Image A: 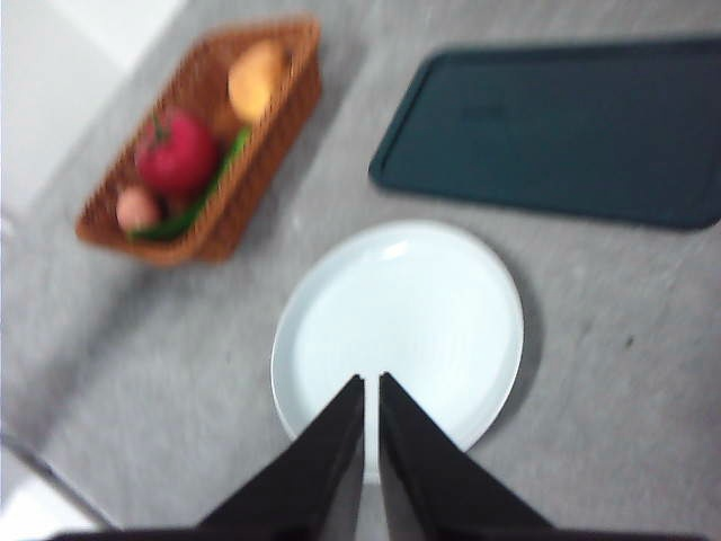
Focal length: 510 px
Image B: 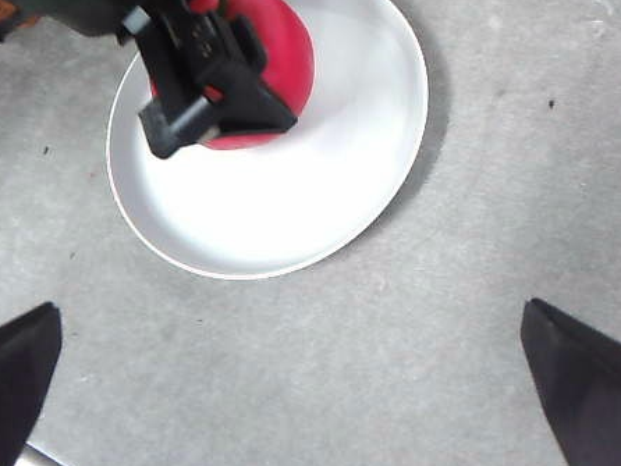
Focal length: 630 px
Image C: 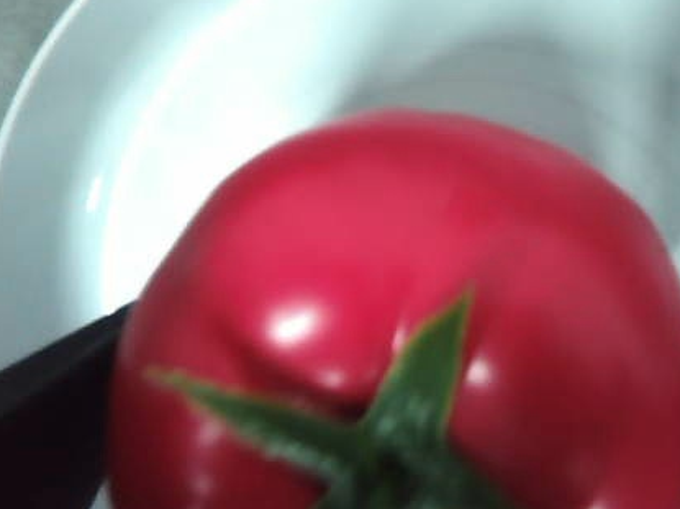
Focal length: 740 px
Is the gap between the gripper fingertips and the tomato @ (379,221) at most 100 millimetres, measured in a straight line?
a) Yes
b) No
a)
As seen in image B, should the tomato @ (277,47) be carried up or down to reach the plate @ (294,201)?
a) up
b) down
b)
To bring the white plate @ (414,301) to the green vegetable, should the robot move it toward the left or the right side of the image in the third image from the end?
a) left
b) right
a)
